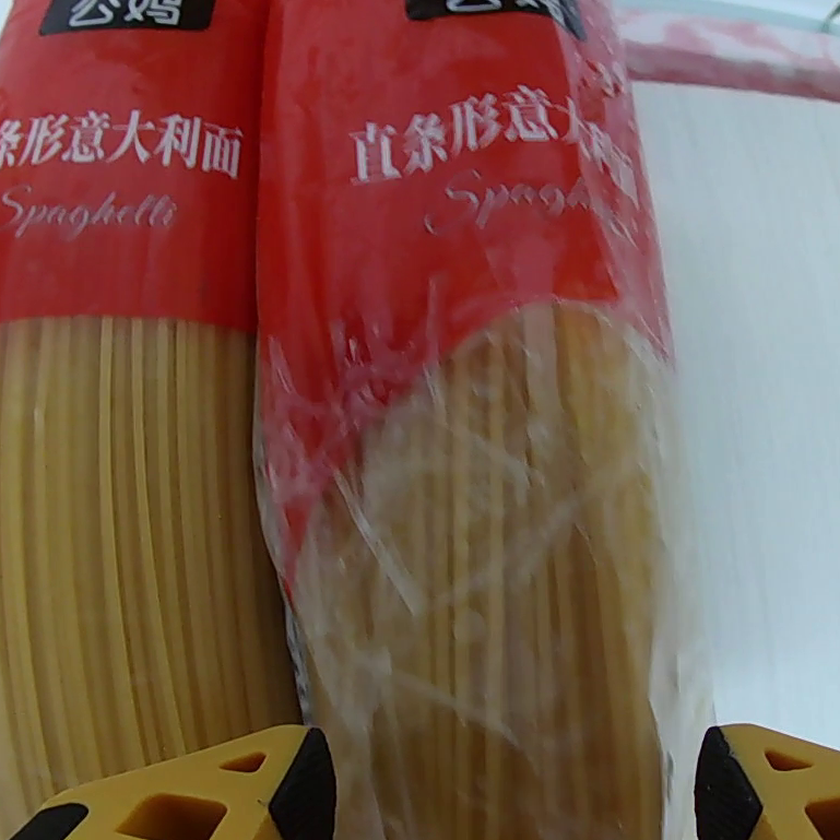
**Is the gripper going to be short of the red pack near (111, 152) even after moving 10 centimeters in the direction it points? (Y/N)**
N

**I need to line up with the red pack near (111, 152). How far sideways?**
6.4 centimeters left

